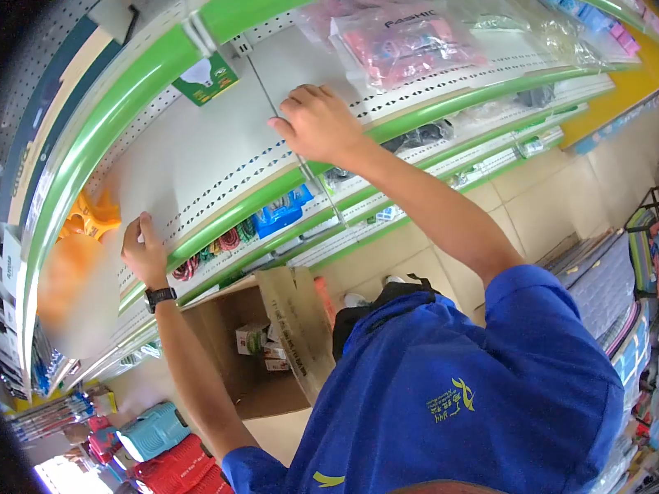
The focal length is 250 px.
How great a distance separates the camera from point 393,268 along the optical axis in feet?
5.584

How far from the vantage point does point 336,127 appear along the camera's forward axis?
0.934ft

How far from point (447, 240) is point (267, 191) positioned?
10.60 inches

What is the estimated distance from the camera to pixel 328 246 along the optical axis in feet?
4.870

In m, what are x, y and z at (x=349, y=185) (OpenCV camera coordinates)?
(0.055, -0.170, 0.685)

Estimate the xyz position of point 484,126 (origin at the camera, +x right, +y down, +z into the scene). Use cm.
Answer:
(49.8, -40.8, 65.2)

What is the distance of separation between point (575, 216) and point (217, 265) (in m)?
3.157

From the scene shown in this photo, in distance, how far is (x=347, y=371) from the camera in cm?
39.1

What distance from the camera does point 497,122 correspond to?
2.131ft

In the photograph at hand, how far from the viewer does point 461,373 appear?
0.655ft

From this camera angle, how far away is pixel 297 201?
0.659 m

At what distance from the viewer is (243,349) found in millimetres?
1007

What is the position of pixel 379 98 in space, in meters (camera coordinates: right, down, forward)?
(0.073, -0.235, 0.344)

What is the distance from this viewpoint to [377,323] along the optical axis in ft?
1.745

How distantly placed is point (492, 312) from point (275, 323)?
0.560 metres

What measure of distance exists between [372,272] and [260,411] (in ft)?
3.568
